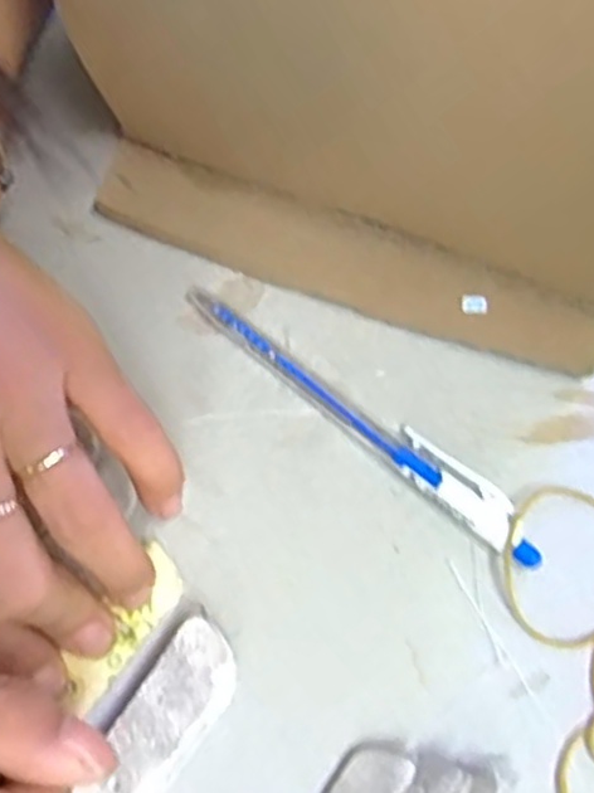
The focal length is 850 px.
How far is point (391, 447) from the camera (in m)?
0.263
